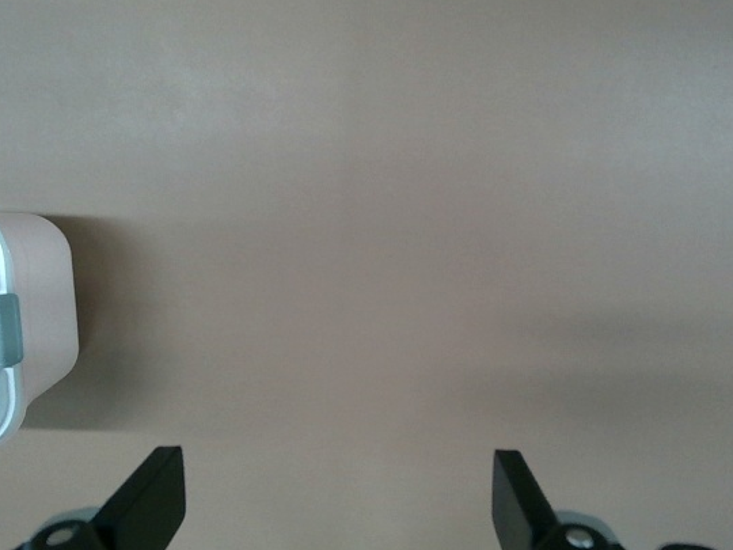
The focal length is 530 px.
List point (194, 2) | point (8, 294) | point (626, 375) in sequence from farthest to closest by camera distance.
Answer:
point (626, 375) → point (194, 2) → point (8, 294)

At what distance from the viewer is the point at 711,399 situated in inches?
23.41

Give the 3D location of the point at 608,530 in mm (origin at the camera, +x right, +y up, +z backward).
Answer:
(295, -311, -629)

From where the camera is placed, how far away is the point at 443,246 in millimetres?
580

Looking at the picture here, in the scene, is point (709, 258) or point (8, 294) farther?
point (709, 258)

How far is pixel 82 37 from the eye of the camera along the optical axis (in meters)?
0.562

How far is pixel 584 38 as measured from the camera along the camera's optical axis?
53.5cm

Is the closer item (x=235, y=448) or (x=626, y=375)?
(x=626, y=375)

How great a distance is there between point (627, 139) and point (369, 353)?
1.202 feet

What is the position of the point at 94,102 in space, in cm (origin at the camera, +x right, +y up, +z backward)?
(-29.6, 18.7, -57.3)

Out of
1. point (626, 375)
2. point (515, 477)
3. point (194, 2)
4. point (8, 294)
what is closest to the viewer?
point (515, 477)

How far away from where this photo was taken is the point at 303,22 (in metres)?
0.547

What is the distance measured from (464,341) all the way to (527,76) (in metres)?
0.295

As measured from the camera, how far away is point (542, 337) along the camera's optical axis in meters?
0.593

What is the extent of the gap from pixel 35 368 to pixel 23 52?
0.338 m

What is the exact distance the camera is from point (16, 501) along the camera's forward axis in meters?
0.663

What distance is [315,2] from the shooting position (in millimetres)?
542

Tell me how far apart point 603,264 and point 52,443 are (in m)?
0.687

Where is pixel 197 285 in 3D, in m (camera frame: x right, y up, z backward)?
(-0.193, -0.012, -0.603)

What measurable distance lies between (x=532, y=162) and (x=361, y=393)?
0.323m

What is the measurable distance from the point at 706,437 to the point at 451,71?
514 millimetres

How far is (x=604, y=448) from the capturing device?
2.007 feet

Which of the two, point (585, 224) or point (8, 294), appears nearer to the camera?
point (8, 294)
